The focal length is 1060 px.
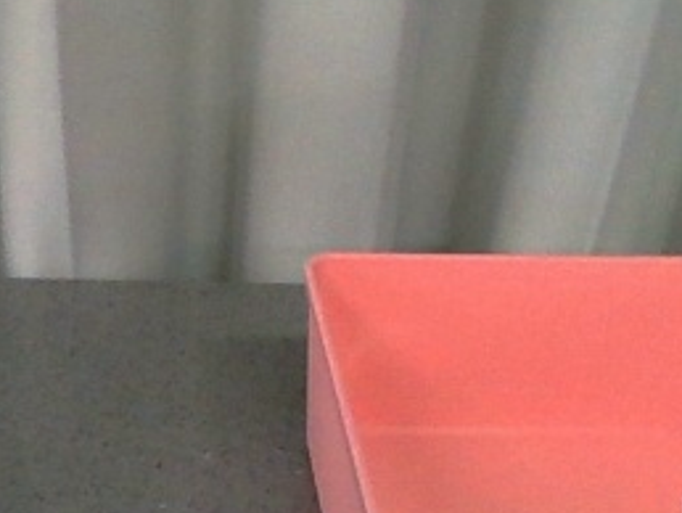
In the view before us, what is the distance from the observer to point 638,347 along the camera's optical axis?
23.12 inches

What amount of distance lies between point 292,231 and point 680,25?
0.867ft

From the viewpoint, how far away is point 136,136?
0.661 m

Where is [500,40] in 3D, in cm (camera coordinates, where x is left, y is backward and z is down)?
(-9.7, -69.0, -13.5)

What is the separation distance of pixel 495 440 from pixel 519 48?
0.247m

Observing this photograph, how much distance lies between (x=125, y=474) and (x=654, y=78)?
0.395 m

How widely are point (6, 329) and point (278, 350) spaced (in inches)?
6.70

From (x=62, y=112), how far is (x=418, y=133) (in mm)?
230

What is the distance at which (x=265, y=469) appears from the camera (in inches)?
21.46

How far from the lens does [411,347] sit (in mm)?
566

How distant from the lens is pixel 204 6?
643 millimetres

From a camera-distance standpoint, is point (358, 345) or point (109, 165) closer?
point (358, 345)

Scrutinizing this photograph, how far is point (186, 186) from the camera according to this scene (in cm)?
70.2

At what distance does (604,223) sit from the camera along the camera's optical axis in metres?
0.714

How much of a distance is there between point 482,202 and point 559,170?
0.201ft

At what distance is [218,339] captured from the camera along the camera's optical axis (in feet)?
2.135

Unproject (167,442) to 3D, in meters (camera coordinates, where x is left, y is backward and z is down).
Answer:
(0.092, -0.556, 0.100)

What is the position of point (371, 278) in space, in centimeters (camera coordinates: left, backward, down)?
(-1.4, -54.2, 1.1)

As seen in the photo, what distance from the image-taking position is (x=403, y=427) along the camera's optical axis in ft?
1.930
